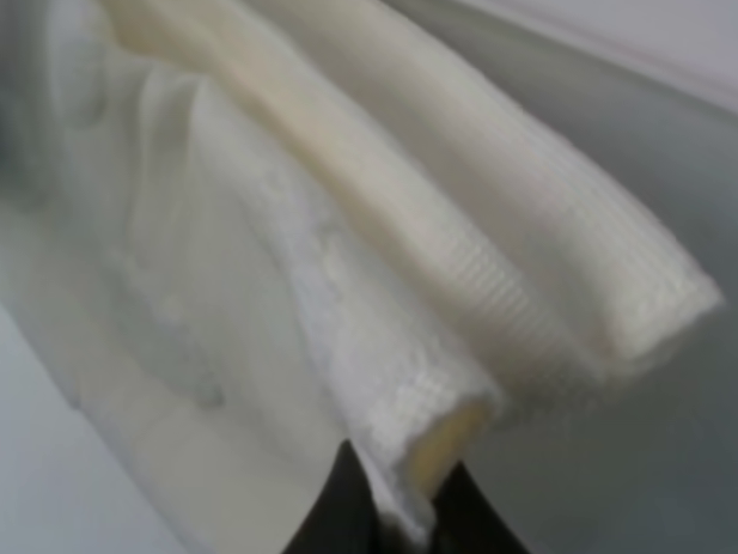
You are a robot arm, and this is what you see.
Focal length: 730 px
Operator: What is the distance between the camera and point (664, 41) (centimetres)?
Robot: Approximately 16.9 cm.
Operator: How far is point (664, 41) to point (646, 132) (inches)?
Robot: Approximately 0.8 in.
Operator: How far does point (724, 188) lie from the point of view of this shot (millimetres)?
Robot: Approximately 170 mm.
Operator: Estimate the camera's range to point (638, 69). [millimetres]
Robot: Approximately 172 mm.
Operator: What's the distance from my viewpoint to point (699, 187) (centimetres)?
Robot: Approximately 17.2 cm.
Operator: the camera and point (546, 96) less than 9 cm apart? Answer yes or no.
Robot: No.
